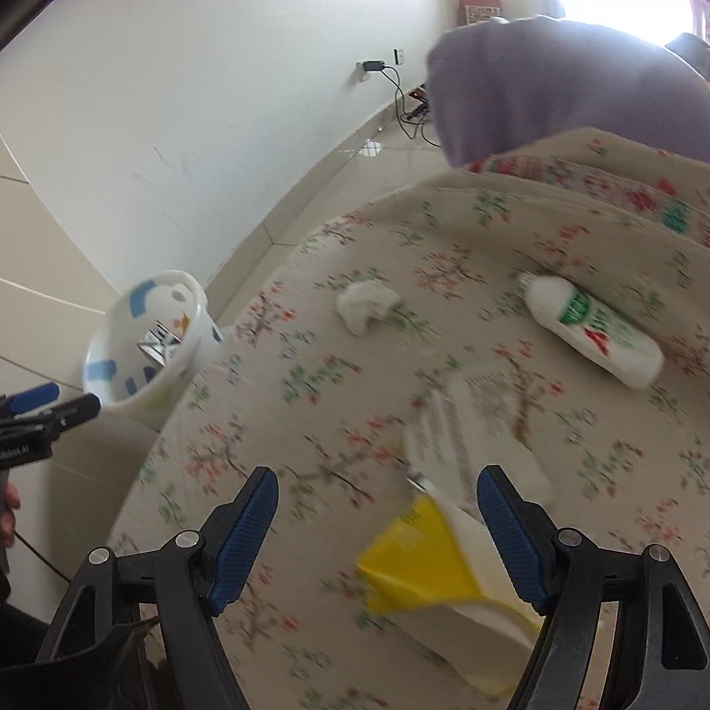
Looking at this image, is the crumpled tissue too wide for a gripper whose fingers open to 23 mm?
Yes.
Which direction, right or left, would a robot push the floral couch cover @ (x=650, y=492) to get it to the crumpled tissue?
Left.
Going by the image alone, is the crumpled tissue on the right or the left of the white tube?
Left.
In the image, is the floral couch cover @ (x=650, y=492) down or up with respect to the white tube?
Down.
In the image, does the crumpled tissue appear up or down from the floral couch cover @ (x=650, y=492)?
Up.
